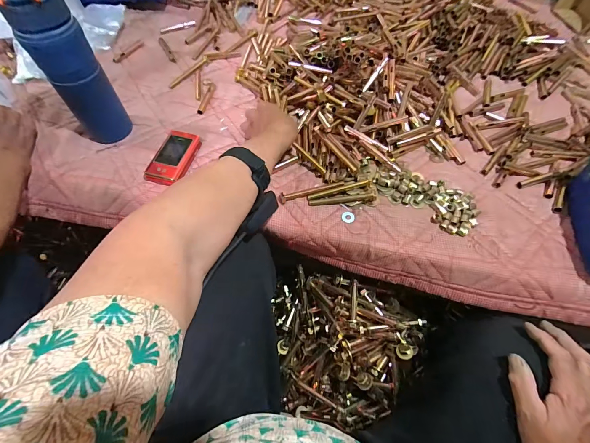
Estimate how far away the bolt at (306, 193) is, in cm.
47.3
